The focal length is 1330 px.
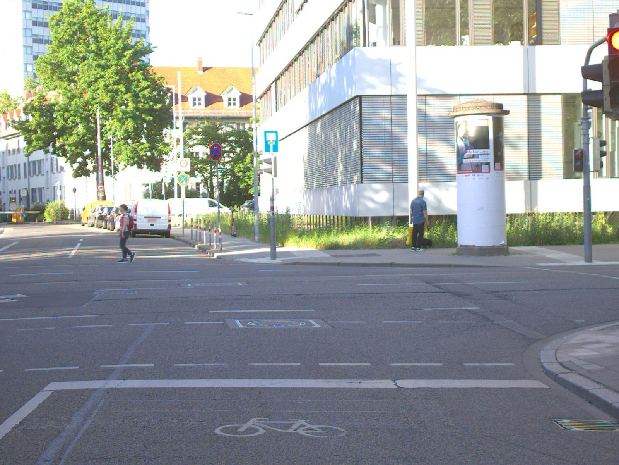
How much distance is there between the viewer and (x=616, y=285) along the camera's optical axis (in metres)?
23.3

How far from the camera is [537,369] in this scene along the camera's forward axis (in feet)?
42.1

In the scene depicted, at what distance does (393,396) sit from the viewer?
10.9m

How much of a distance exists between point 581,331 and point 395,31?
108 ft

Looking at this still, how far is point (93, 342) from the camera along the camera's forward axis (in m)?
15.0

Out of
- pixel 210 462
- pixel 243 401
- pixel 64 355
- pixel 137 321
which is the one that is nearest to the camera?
pixel 210 462

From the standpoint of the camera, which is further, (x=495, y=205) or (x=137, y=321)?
(x=495, y=205)

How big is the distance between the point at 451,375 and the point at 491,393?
3.50ft

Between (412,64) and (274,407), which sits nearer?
(274,407)

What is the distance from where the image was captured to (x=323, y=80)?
62.3 meters

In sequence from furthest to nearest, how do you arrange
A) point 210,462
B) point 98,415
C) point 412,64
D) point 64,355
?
point 412,64 > point 64,355 > point 98,415 > point 210,462

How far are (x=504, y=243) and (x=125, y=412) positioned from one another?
88.9 feet

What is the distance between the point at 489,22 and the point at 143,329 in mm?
33462

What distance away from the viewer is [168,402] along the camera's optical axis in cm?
1046

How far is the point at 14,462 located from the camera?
806cm

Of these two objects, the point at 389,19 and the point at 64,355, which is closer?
the point at 64,355

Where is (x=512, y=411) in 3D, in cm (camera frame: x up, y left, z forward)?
(-137, -157, 1023)

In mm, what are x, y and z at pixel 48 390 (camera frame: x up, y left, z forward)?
(-1337, 2227, 11345)

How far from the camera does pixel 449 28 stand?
5180 cm

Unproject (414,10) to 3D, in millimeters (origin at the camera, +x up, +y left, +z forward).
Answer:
(7837, -3748, 47174)

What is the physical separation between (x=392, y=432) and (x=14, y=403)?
322 centimetres

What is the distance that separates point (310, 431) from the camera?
365 inches

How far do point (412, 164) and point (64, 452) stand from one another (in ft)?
129
